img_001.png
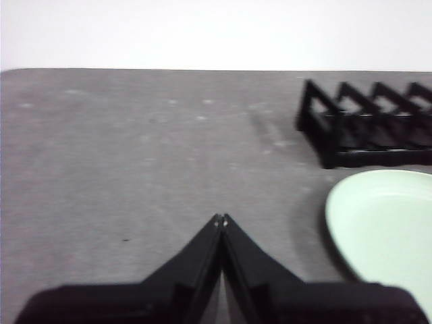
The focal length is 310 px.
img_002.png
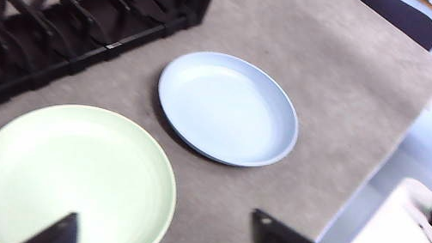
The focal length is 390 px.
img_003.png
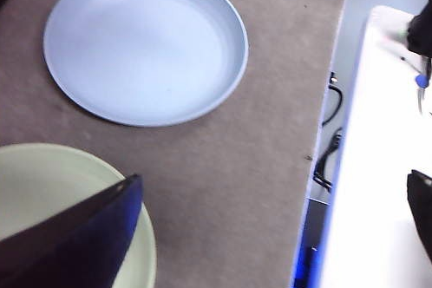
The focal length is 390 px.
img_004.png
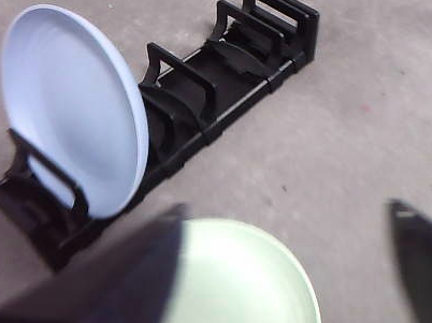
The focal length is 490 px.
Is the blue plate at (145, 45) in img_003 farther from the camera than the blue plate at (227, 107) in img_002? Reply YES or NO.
NO
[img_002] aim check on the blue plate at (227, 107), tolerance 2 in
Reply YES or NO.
NO
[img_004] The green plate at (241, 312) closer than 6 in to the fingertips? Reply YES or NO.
NO
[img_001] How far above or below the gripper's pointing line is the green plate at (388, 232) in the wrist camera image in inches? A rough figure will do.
down: 4 in
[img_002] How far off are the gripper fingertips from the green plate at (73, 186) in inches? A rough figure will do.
12 in
